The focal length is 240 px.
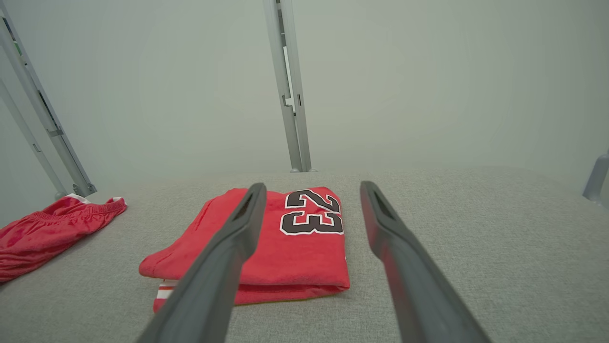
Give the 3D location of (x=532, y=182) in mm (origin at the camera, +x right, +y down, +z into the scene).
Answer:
(392, 18, 391)

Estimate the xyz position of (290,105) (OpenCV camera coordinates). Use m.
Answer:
(-0.044, -0.222, 0.782)

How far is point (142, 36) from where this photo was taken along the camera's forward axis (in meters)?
0.77

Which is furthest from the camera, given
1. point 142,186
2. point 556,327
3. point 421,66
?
point 421,66

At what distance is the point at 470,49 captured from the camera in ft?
2.06

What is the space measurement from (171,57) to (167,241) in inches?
27.53

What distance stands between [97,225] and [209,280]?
0.48 m

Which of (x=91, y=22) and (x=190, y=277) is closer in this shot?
(x=190, y=277)

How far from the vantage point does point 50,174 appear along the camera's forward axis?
95.0cm

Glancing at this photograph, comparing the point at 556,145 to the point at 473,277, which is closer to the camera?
the point at 473,277

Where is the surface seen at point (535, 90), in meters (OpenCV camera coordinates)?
(0.657, -0.233, 0.640)

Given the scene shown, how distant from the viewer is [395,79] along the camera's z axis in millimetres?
688

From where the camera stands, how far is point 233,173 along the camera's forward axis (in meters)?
0.93

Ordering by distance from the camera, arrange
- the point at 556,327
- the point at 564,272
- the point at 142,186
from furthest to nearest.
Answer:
the point at 142,186, the point at 564,272, the point at 556,327

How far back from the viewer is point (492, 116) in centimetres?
68.7

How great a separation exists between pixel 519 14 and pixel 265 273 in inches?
33.68

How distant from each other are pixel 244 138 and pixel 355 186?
553 mm

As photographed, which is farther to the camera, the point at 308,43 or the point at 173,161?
the point at 173,161

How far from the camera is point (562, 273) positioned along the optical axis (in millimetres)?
224

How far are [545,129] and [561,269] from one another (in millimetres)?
683

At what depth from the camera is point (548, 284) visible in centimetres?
21.7

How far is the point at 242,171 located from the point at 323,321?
2.498 feet

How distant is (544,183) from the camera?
0.39 metres
